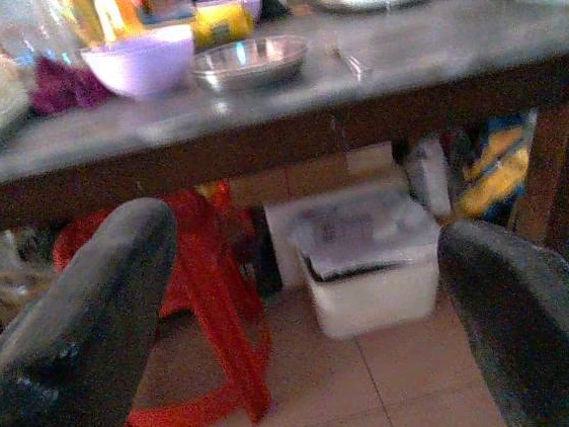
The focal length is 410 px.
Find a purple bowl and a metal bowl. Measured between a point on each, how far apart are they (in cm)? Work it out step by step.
Purple bowl: at (141, 71), depth: about 49.4 cm
Metal bowl: at (251, 70), depth: about 44.8 cm
Difference in the image plane: about 13.7 cm
Depth difference = 49.4 - 44.8 = 4.6 cm
Total distance = sqrt(difference in the image plane^2 + depth difference^2) = sqrt(13.7^2 + 4.6^2) = 14.5 cm
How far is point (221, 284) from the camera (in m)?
0.749
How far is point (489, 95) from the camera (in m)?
0.486
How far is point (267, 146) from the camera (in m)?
0.467
